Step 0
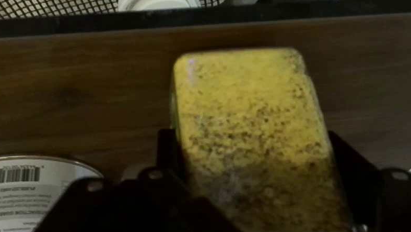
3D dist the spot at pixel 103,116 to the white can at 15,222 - 2.8 inches.
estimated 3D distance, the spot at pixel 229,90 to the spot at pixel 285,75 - 0.9 inches.
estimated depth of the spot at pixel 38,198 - 8.1 inches.
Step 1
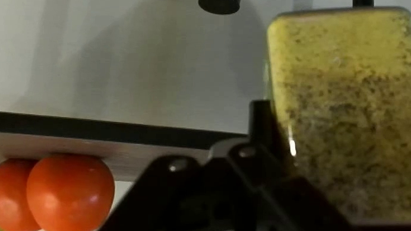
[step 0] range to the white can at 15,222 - 7.7 inches.
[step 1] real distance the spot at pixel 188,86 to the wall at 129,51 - 4.2 inches.
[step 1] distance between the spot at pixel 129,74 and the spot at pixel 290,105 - 23.1 inches.
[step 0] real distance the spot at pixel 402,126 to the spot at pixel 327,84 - 3.6 inches.
